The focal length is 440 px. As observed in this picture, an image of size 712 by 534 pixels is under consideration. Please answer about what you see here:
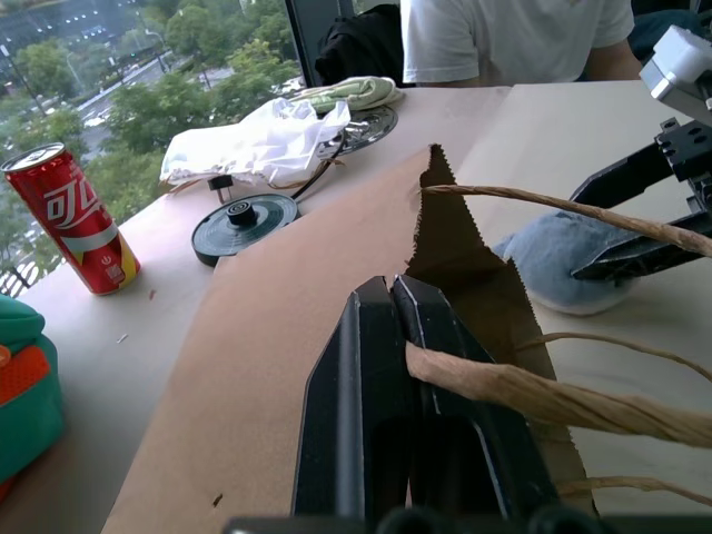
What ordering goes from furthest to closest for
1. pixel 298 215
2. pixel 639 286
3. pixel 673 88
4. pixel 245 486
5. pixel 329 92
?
pixel 329 92 > pixel 298 215 > pixel 639 286 > pixel 673 88 > pixel 245 486

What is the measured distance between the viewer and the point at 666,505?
0.205 m

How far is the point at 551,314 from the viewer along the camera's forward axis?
296 millimetres

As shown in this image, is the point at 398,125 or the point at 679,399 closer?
the point at 679,399

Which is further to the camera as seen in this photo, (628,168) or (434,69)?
(434,69)

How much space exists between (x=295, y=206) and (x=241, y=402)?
35.1 cm

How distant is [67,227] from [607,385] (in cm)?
46.8

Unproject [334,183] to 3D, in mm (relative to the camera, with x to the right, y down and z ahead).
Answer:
(-25, -104, 524)

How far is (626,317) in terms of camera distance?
28.1 cm

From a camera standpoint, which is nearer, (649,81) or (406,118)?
(649,81)

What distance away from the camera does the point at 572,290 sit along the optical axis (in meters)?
0.285

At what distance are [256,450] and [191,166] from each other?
536 mm

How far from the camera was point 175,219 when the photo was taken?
1.813ft

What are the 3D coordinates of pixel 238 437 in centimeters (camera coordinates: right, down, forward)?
(-3.7, 5.4, 14.2)

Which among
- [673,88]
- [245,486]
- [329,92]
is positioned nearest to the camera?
[245,486]

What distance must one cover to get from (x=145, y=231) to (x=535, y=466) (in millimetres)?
573

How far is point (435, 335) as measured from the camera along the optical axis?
0.068m

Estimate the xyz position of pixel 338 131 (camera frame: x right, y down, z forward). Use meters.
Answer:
(-0.021, -0.182, 0.576)

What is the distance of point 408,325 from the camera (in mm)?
74

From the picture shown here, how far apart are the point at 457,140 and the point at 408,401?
0.527 m

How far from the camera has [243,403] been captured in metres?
0.152

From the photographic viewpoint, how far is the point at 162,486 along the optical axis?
144 millimetres

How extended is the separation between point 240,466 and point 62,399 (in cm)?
28.6
